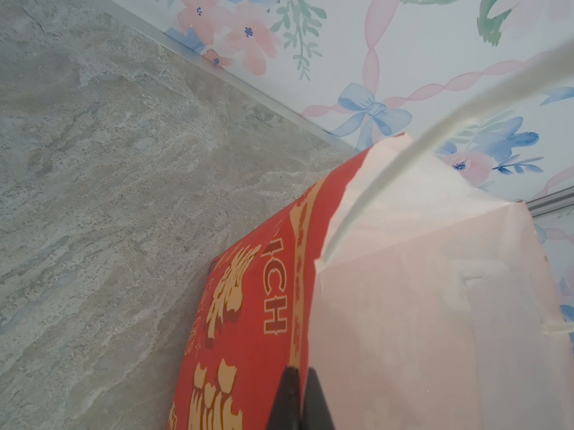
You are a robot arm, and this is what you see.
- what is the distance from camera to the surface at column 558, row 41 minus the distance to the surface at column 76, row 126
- 71mm farther.
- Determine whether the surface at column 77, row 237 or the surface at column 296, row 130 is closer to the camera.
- Closer: the surface at column 77, row 237
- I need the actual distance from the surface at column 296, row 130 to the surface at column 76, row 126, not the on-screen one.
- 296mm or so.
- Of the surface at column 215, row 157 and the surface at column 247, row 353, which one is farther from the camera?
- I think the surface at column 215, row 157.
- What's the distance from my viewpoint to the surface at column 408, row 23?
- Somewhere near 389mm.
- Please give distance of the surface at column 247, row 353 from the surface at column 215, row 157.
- About 300mm, straight-line.
